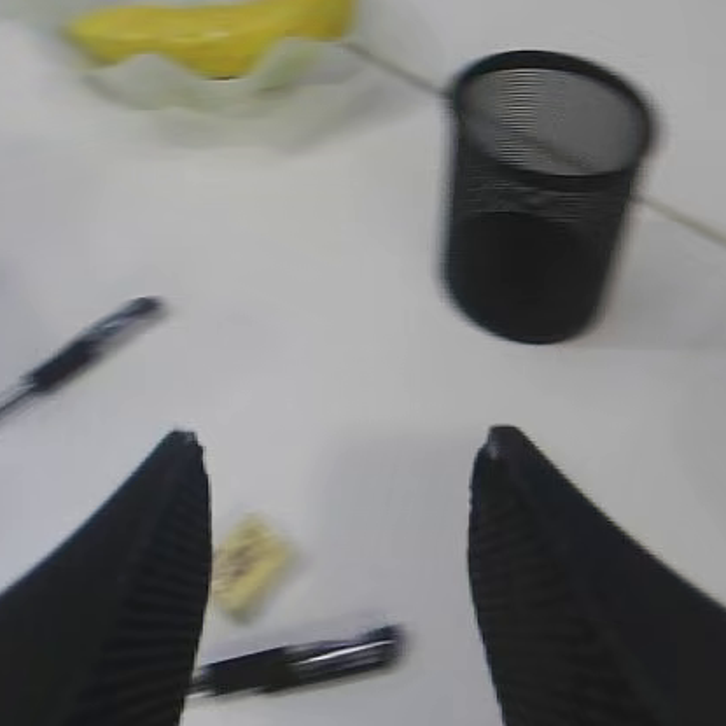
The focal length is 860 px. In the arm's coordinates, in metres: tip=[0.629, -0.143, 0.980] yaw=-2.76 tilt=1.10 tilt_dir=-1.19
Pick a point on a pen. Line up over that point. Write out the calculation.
Pen: at (300, 662)
Where the gripper would land: below the picture
Error right in the picture ≈ -0.007 m
Error up in the picture ≈ 0.023 m
Picture right, in the arm's axes = (cos(yaw), sin(yaw)) = (cos(-2.76), sin(-2.76)) = (-0.928, -0.372)
Picture up, in the arm's axes = (-sin(yaw), cos(yaw)) = (0.372, -0.928)
Move = error right × picture right + error up × picture up = -0.007 × (-0.928, -0.372) + 0.023 × (0.372, -0.928) = (0.015, -0.019) m
Goal = tip + move = (0.629, -0.143) + (0.015, -0.019) = (0.644, -0.162) m
Distance to move = √(0.015² + (-0.019)²) = 0.024 m
Lined up already (within 0.02 m)? 0.024 ≥ 0.02, so no
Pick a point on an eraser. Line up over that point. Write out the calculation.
Eraser: at (249, 562)
Where the gripper would land: below the picture
Error right in the picture ≈ -0.025 m
Error up in the picture ≈ 0.056 m
Picture right, in the arm's axes = (cos(yaw), sin(yaw)) = (cos(-2.76), sin(-2.76)) = (-0.928, -0.372)
Picture up, in the arm's axes = (-sin(yaw), cos(yaw)) = (0.372, -0.928)
Move = error right × picture right + error up × picture up = -0.025 × (-0.928, -0.372) + 0.056 × (0.372, -0.928) = (0.044, -0.043) m
Goal = tip + move = (0.629, -0.143) + (0.044, -0.043) = (0.673, -0.186) m
Distance to move = √(0.044² + (-0.043)²) = 0.062 m
Lined up already (within 0.02 m)? 0.062 ≥ 0.02, so no
